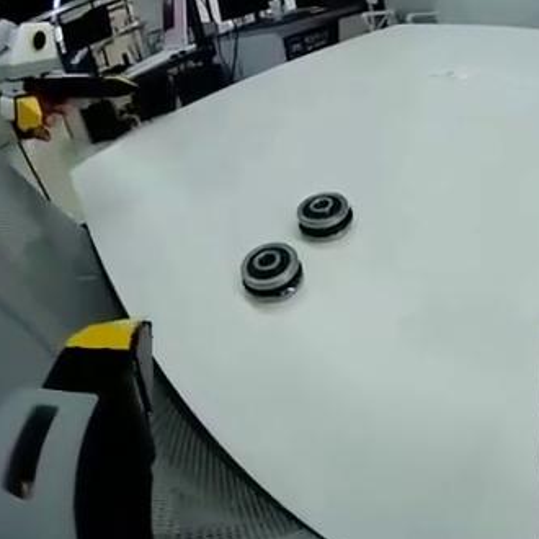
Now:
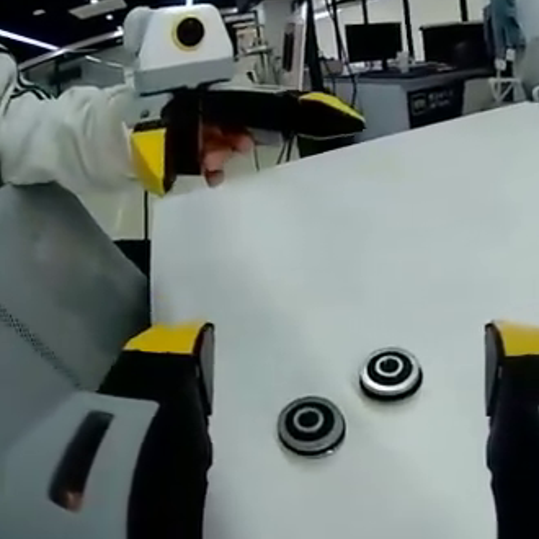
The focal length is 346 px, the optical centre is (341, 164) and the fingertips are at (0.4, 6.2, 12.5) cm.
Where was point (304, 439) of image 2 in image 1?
[266, 278]
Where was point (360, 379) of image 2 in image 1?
[299, 222]
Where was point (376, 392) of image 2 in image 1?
[316, 227]
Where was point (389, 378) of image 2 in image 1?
[322, 212]
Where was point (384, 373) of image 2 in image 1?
[317, 209]
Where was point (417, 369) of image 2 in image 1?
[346, 206]
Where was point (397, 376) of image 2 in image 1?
[329, 210]
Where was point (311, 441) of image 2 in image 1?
[272, 278]
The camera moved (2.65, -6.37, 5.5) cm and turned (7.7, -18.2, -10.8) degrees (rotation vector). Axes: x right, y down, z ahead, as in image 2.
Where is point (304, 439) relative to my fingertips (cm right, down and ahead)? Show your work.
In image 1: (266, 278)
Lens distortion: too large to triangulate
Depth ≈ 15.6 cm
Right of the camera ≈ -2.2 cm
Down from the camera ≈ 16.4 cm
From the fingertips = (right, down, depth) − fingertips = (-2.2, 16.4, 15.6) − (0.4, 6.2, 12.5) = (-2.6, 10.2, 3.1) cm
Between the fingers? no
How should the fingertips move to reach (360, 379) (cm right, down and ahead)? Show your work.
In image 1: (299, 222)
Lens distortion: too large to triangulate
Depth ≈ 20.2 cm
Right of the camera ≈ 1.2 cm
Down from the camera ≈ 14.7 cm
From the fingertips = (right, down, depth) − fingertips = (1.2, 14.7, 20.2) − (0.4, 6.2, 12.5) = (0.8, 8.5, 7.7) cm
Between the fingers? no
